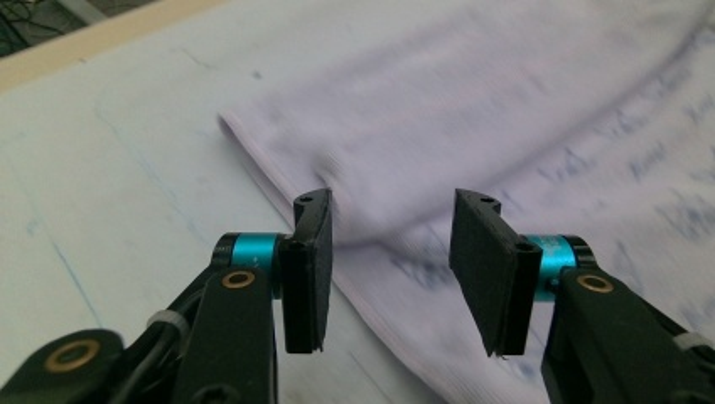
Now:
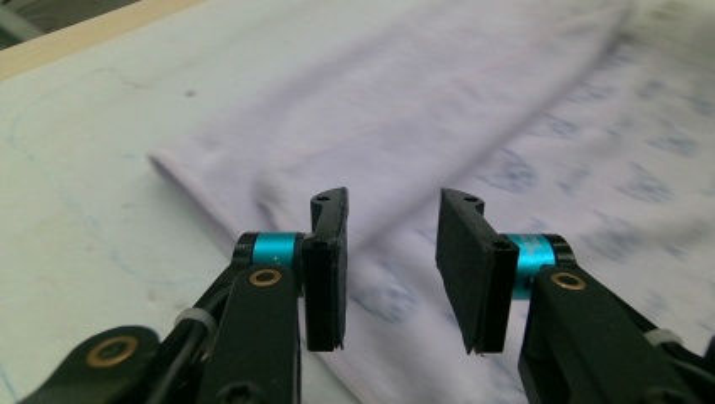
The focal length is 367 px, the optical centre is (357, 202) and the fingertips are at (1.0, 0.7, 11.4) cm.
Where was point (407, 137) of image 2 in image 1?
[466, 122]
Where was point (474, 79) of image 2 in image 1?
[542, 68]
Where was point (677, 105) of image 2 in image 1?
out of view
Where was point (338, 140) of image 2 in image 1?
[395, 120]
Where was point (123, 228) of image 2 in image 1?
[199, 200]
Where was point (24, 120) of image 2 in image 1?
[108, 95]
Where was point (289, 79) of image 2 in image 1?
[351, 59]
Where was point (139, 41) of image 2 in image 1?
[207, 23]
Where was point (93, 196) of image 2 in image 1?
[171, 168]
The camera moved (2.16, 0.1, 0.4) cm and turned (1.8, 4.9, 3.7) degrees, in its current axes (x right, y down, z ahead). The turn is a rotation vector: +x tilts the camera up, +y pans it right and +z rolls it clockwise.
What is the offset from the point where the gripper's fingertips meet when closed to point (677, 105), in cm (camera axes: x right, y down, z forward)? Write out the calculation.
Same point in image 1: out of view, so can't triangulate
Depth ≈ 25.5 cm
Right of the camera ≈ 22.4 cm
Down from the camera ≈ -6.8 cm
From the fingertips = (right, down, depth) - fingertips = (22.4, -6.8, 25.5) - (1.0, 0.7, 11.4) = (21.4, -7.5, 14.1) cm
Between the fingers? no
